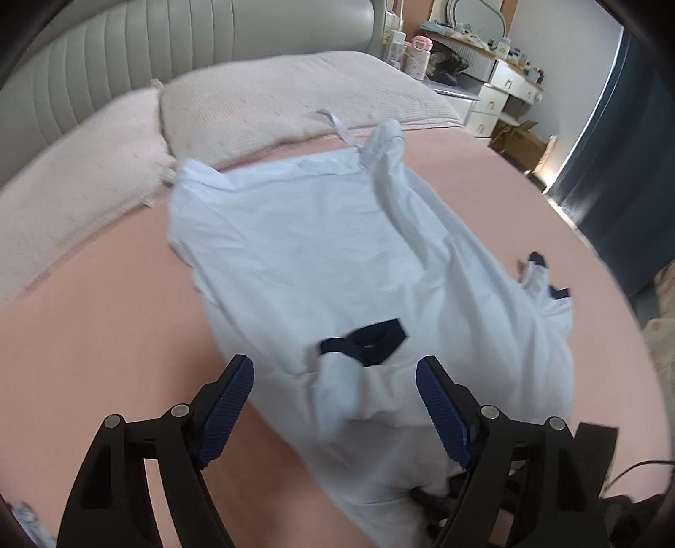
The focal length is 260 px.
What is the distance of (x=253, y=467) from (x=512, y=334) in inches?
9.96

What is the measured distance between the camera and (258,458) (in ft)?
0.53

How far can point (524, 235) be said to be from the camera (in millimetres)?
324

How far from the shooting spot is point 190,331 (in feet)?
0.67

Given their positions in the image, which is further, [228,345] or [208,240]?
[208,240]

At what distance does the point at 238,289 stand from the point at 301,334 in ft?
0.23

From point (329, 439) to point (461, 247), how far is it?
0.22 meters

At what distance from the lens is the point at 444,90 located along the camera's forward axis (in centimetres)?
67.1

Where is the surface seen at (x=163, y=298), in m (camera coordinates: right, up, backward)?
(-0.169, -0.011, -0.217)

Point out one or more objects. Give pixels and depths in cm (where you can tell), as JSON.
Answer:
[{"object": "cardboard box", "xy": [519, 139], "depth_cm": 110.8}, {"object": "pink bed sheet", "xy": [106, 329]}, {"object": "dark curtain", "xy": [625, 160]}, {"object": "white dresser", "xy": [502, 89]}, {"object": "white shirt", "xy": [321, 236], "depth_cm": 26.0}, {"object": "padded headboard", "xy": [169, 47]}]

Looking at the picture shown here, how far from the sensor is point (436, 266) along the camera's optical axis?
0.24 m

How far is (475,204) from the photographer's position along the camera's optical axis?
342 mm

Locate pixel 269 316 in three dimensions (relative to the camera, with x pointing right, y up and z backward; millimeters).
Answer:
(-53, -24, -211)

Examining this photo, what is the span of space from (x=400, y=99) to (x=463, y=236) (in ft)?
1.31

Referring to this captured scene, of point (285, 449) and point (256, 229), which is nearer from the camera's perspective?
point (285, 449)

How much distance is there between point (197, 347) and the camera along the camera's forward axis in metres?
0.20

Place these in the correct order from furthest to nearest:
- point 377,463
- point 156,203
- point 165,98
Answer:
point 165,98 > point 156,203 > point 377,463

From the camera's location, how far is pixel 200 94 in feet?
1.10
